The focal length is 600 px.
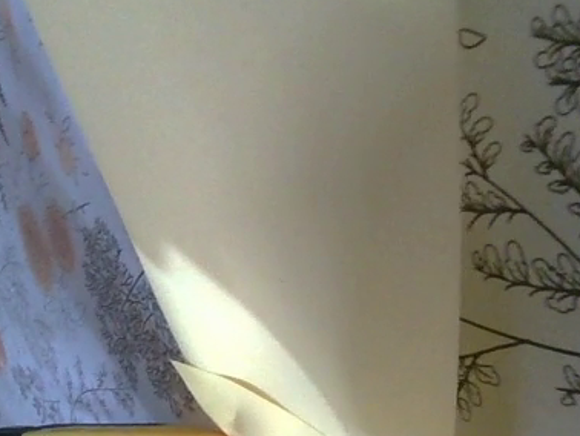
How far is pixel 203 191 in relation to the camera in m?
0.123

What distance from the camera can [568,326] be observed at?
71 millimetres

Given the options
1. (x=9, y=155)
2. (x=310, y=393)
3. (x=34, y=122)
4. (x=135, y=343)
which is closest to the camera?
(x=310, y=393)

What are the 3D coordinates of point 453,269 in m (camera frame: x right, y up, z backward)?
(0.023, -0.007, -0.084)

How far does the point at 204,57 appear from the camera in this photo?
0.113 metres

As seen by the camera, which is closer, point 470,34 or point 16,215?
point 470,34

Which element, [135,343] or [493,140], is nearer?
[493,140]

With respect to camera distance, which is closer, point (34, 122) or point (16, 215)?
point (34, 122)

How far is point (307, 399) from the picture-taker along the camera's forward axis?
0.375 ft

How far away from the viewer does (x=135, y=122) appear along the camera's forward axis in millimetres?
139

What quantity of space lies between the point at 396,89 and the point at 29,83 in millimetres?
176

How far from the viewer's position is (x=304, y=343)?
0.110 m

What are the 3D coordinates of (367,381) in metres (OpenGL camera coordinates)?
(0.013, -0.028, -0.101)

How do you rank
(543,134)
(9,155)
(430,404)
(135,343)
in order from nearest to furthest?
(543,134) → (430,404) → (135,343) → (9,155)

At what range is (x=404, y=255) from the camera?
0.295 feet

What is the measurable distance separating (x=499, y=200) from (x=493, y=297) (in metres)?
0.014

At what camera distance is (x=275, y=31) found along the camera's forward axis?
99 mm

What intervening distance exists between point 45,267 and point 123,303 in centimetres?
8.5

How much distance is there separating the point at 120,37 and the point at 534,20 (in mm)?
94

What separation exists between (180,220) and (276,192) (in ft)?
0.114

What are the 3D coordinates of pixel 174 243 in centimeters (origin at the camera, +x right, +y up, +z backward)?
(-2.6, -0.6, -13.7)

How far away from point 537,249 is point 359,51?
0.123 feet

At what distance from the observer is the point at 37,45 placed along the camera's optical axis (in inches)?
8.10
